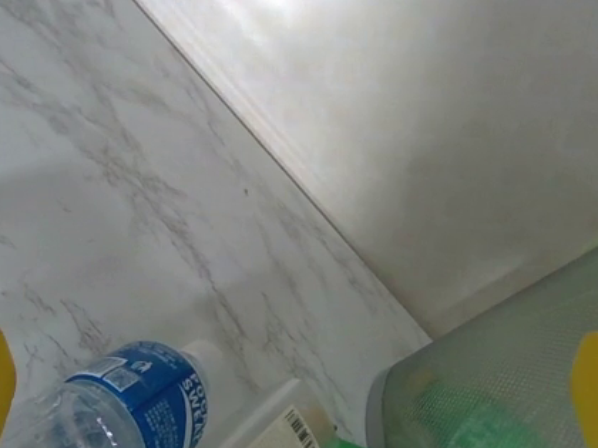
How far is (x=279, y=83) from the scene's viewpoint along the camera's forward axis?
22.98 inches

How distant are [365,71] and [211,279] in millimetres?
269

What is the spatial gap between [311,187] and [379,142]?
9.5cm

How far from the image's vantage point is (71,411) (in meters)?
0.259

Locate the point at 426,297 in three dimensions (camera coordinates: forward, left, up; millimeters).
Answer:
(673, -151, -87)

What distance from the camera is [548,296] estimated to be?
1.433ft

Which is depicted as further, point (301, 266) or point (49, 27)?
point (301, 266)

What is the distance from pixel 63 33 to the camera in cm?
44.8

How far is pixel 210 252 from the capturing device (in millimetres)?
449

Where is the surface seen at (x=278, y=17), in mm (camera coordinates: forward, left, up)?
(550, 21, 209)

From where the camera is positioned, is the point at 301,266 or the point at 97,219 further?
the point at 301,266

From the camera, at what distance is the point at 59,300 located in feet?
1.050

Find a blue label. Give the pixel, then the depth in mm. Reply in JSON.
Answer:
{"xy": [168, 408], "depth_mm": 260}

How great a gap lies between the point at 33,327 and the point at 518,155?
1.531ft

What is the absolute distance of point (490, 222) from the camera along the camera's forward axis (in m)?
0.606

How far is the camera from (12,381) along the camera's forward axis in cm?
9.8

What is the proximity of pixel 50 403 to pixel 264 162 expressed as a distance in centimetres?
36.1

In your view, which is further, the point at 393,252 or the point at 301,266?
the point at 393,252
